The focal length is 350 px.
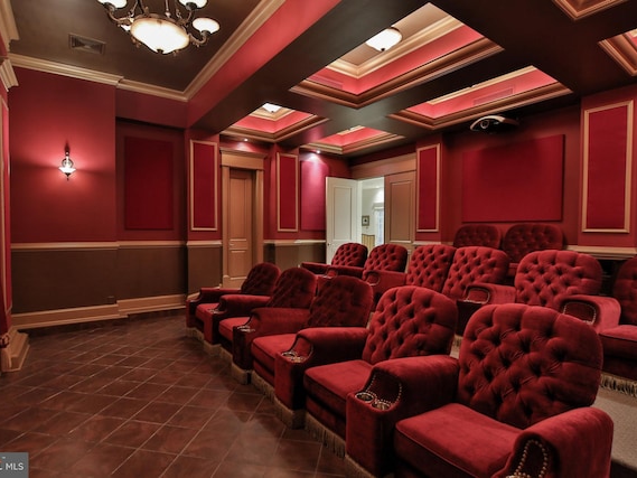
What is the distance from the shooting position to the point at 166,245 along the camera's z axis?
559 centimetres

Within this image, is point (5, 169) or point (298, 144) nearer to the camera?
point (5, 169)

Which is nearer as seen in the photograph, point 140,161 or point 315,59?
point 315,59

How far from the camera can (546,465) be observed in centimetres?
113

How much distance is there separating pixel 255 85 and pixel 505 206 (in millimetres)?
4055

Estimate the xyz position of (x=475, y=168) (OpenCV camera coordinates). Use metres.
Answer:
(2.56, -1.16, 5.80)

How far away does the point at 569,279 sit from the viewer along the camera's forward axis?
3.29m

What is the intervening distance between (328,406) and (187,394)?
4.35 ft

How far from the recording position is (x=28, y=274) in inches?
168

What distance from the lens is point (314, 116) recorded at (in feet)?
18.3

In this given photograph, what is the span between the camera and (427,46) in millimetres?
3951

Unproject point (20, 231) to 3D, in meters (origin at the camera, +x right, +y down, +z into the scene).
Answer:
(-3.68, -0.10, 4.22)

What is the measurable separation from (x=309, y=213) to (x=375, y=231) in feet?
14.9

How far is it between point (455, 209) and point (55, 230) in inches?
237

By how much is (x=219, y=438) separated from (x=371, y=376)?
110cm

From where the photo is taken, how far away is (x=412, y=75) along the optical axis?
12.9 ft

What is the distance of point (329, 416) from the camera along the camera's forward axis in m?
2.02

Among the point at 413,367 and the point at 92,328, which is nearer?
the point at 413,367

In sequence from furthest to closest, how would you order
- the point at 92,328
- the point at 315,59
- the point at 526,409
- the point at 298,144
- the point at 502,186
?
the point at 298,144 → the point at 502,186 → the point at 92,328 → the point at 315,59 → the point at 526,409

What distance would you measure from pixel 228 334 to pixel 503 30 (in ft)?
11.4

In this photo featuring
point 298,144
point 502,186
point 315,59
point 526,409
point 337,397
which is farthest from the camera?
point 298,144

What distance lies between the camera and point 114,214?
482 cm

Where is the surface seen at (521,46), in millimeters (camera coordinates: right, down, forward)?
(1757, -1674, 3091)
